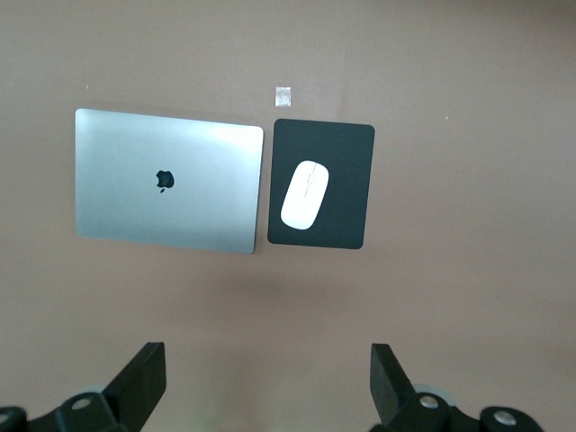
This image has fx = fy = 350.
Prompt: Could a parallel gripper set to 0.35 metres close around the mat @ 346,153? Write 1 for yes and 0 for no.
Response: 1

Prompt: For this image, determine the depth of the mat @ 346,153. (Unit: m) Round it. Tell me briefly.
Response: Estimated at 0.57 metres.

